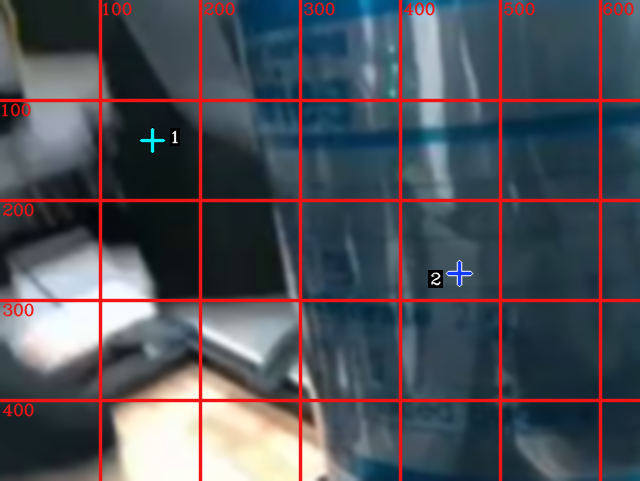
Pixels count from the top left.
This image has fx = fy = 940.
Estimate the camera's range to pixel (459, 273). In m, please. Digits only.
0.067
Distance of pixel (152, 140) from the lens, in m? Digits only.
0.180
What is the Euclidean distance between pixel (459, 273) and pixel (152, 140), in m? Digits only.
0.121
